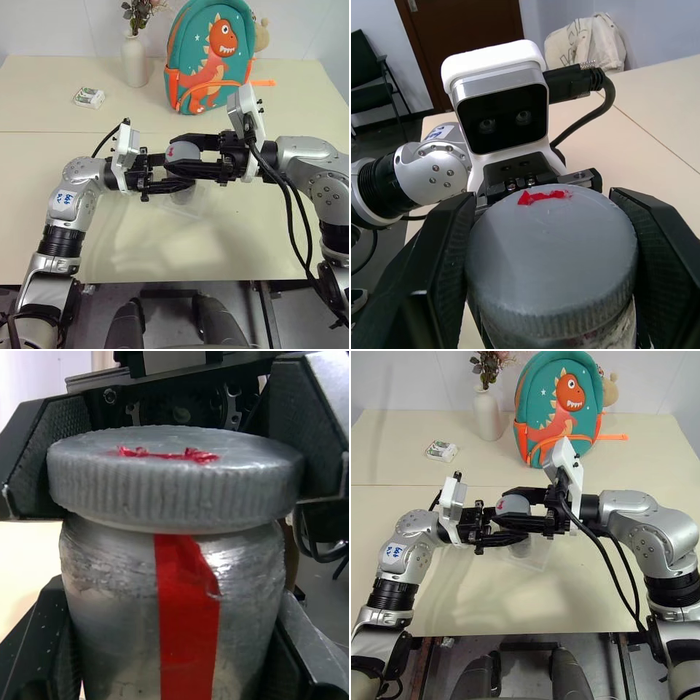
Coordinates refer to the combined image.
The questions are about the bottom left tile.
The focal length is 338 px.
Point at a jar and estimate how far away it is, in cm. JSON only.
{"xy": [171, 635], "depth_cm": 5.8}
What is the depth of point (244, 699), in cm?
6.9
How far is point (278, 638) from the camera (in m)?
0.07
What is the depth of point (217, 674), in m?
0.06
